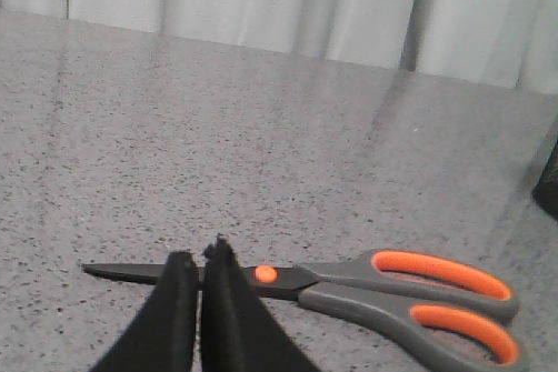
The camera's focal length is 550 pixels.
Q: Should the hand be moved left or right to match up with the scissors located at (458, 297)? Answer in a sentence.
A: For the scissors located at (458, 297), it's right.
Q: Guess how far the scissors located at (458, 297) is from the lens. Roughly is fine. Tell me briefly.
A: 26 cm, roughly.
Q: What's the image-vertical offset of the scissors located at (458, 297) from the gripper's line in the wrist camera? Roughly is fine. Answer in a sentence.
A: Shift 9 cm down to line up.
